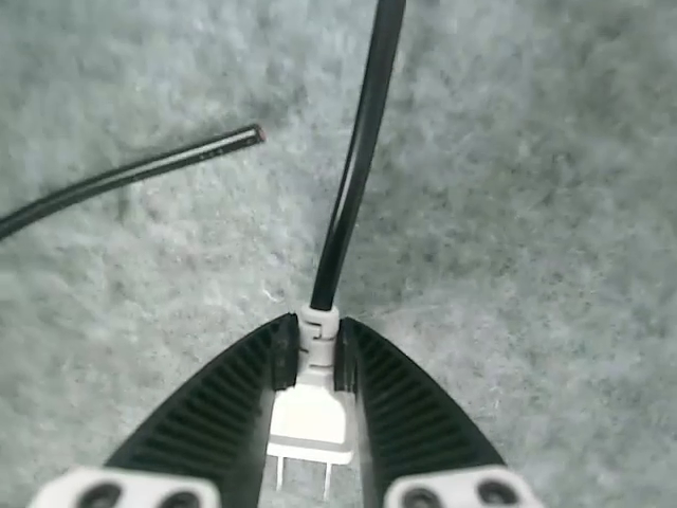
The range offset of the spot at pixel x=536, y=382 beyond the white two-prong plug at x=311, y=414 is 2 centimeters.
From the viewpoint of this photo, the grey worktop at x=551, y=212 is 13 centimeters away.
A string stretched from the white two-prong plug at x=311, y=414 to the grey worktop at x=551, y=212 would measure 8 centimeters.
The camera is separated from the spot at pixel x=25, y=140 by 12 centimeters.
